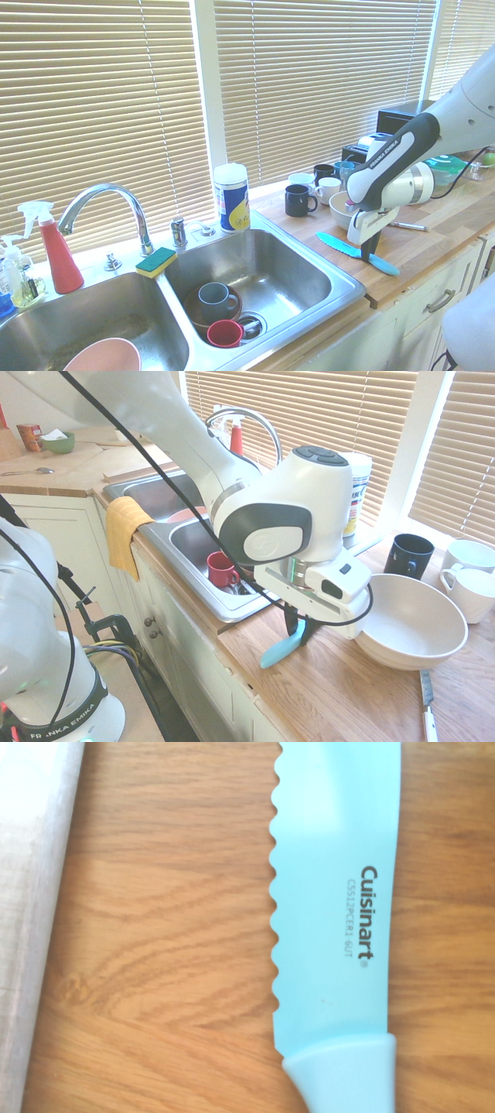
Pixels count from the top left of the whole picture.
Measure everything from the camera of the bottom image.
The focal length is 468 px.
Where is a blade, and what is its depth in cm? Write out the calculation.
Position in the image: (332, 896)
Endpoints: (273, 898), (391, 900)
Size in pixels = √((391 - 273)² + (900 - 898)²) = 118 px
Real size ≈ 3.5 cm
Distance = focal length · real size / size in pixels = 468 · 3.5 / 118 = 13.9 cm
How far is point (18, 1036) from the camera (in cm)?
13.5
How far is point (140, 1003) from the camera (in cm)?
14.8
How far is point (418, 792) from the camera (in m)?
0.15
